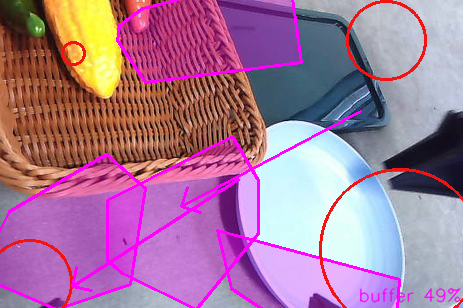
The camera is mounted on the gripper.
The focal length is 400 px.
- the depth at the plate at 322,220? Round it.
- By my estimate, the plate at 322,220 is 16in from the camera.
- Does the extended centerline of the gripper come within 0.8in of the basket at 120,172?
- No
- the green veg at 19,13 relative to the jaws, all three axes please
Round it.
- Reaching the green veg at 19,13 means the fingers travel 4in left, 4in up and 7in forward.
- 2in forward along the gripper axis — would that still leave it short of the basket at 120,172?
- Yes
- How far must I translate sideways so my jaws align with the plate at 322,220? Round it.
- Centering the tool tip on the plate at 322,220 calls for a sideways translation of 5in right.
